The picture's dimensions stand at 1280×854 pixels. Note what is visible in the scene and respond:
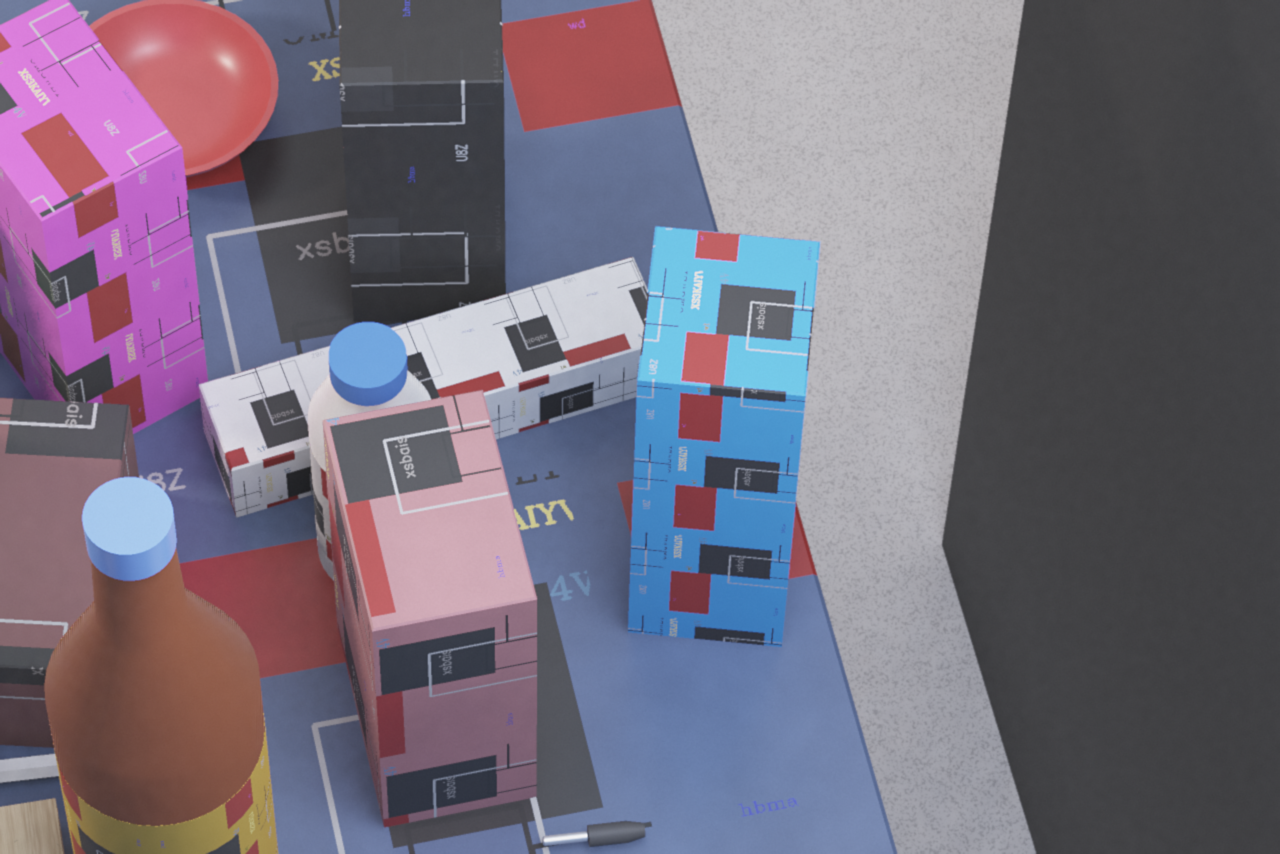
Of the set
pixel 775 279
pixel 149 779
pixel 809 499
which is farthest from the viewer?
pixel 809 499

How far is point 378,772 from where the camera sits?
174.7 centimetres

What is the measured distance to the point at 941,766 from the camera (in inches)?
102.95

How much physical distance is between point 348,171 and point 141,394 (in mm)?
131

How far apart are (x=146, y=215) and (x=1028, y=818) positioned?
982 millimetres

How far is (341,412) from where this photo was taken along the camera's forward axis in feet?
5.696

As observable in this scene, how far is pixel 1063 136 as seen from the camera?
7.269 feet

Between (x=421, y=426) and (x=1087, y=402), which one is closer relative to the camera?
(x=421, y=426)

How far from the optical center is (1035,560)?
244.9cm

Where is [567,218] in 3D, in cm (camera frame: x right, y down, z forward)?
(-3.1, -8.9, 193.3)

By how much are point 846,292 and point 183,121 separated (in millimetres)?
901

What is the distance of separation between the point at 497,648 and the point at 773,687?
0.175 m

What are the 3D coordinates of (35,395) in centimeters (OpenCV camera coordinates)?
(-25.1, -1.3, 187.2)

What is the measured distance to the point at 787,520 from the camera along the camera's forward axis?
1738mm

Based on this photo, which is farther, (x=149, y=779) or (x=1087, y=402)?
(x=1087, y=402)

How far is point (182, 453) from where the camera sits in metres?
1.866

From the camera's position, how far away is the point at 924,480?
8.918 ft
